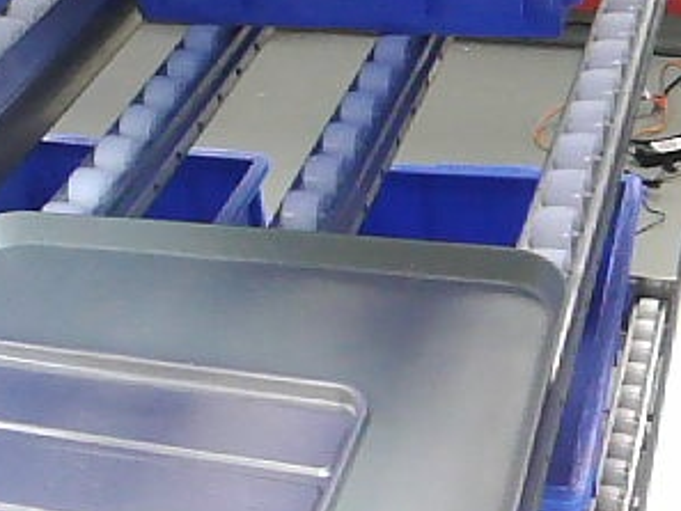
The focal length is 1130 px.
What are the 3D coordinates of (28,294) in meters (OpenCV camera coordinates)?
(-0.159, 0.020, 0.584)

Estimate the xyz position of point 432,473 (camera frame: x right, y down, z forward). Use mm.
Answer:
(36, 87, 445)

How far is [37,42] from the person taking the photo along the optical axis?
2.478ft

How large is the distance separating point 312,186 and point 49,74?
0.21 m

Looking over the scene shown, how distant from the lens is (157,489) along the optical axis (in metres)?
0.46

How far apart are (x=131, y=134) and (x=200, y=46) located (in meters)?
0.12

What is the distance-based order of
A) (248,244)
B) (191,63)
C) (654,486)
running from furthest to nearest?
1. (191,63)
2. (248,244)
3. (654,486)

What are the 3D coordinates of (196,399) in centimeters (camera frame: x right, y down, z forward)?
(-6.4, 6.5, 50.4)

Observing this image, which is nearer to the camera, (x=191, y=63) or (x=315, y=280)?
(x=315, y=280)

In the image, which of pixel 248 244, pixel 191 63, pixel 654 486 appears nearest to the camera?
pixel 654 486

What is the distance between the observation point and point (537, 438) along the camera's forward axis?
0.44 m

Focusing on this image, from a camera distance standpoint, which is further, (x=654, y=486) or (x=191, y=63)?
(x=191, y=63)

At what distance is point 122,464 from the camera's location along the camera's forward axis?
47.7 centimetres

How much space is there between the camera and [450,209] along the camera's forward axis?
1.36 metres

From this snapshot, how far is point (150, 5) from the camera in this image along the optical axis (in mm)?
842

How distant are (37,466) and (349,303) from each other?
16.0 cm

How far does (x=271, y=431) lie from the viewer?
0.48 metres

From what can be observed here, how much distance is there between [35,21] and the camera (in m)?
0.77

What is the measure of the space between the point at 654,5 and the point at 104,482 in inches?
17.80

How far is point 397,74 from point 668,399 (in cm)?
37.0

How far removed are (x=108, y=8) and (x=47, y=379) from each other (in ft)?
1.29

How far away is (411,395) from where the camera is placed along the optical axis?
488 millimetres
